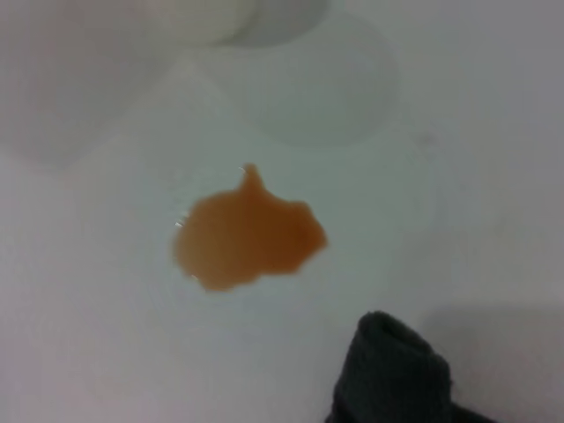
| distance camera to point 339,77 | 25.1cm |
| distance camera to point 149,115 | 24.4cm |
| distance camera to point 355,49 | 25.5cm |
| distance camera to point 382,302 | 22.0cm |
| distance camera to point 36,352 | 21.2cm |
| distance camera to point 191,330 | 21.6cm |
